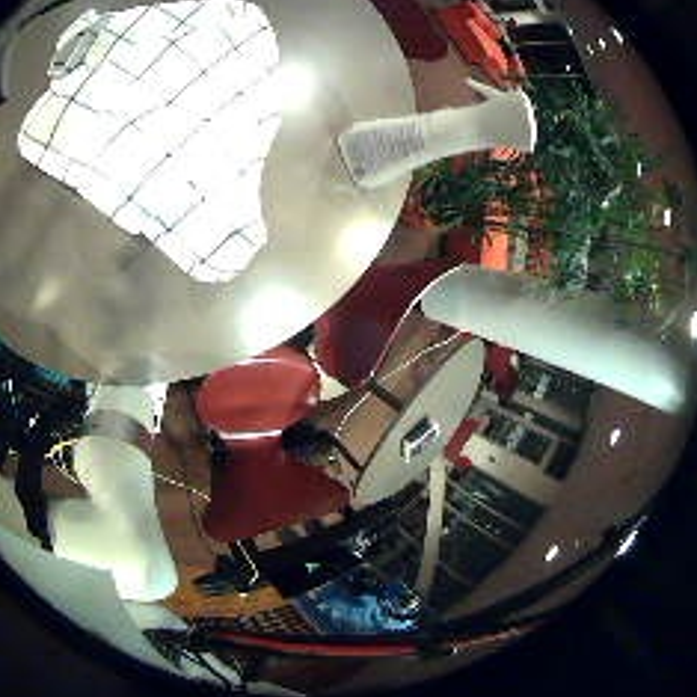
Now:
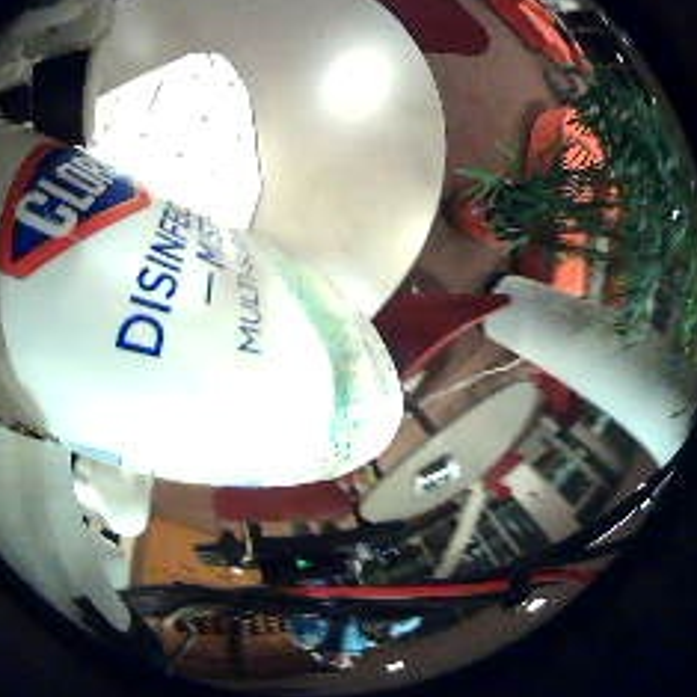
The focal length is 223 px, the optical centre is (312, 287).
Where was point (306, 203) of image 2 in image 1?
[317, 148]
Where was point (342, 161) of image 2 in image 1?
[345, 118]
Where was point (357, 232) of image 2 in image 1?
[358, 182]
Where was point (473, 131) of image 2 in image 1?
hidden
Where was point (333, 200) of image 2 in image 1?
[339, 149]
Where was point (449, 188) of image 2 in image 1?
hidden
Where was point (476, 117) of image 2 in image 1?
hidden
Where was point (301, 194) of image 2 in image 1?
[312, 139]
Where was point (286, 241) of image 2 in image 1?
[298, 181]
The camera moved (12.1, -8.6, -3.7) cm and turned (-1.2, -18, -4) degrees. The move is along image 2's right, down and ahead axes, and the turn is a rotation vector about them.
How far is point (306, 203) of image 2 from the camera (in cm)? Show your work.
In image 1: (317, 148)
Lens distortion: too large to triangulate
Depth ≈ 31.2 cm
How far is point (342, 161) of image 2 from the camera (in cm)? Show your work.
In image 1: (345, 118)
Lens distortion: too large to triangulate
Depth ≈ 30.5 cm
